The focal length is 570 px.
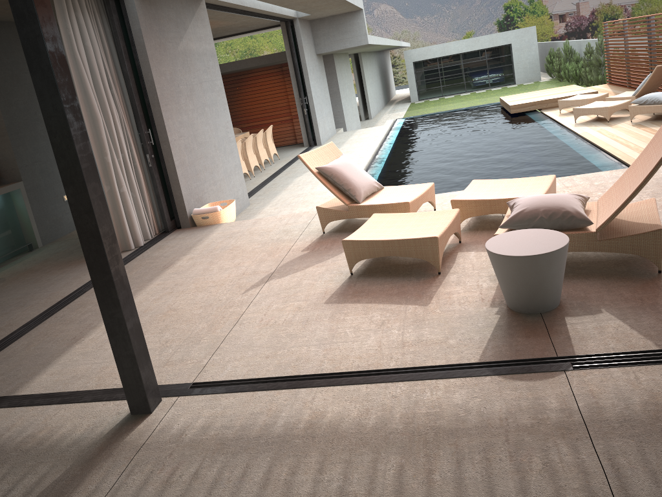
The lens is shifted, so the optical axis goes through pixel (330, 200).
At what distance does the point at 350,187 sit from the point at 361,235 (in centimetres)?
116

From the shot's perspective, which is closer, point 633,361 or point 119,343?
point 633,361

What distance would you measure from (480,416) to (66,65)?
2486 mm

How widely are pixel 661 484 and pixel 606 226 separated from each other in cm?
193

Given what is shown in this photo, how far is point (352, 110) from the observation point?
67.9 ft

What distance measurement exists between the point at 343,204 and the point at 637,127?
642 cm

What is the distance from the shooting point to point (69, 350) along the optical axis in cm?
409

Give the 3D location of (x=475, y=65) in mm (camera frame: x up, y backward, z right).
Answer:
(7144, -30302, 7664)

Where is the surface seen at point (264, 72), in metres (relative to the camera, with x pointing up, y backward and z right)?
(4.36, -19.42, -2.27)

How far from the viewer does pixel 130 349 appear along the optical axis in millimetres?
2931

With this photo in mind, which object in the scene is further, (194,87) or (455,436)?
(194,87)

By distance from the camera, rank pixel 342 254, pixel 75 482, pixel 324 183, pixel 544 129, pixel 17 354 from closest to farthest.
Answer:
pixel 75 482 < pixel 17 354 < pixel 342 254 < pixel 324 183 < pixel 544 129

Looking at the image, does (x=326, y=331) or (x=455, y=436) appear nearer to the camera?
(x=455, y=436)

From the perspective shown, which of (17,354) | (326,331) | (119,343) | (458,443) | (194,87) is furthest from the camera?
(194,87)

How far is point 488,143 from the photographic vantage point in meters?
10.8

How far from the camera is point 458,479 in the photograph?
215 cm

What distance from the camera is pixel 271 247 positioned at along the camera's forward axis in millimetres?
5658

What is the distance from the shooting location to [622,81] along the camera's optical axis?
15482 mm

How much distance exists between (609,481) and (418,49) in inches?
1185

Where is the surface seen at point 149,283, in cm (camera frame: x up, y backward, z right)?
(-76, -527, -168)

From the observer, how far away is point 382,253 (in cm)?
433

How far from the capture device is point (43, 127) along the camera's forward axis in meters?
7.96

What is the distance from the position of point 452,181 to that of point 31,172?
5803 millimetres
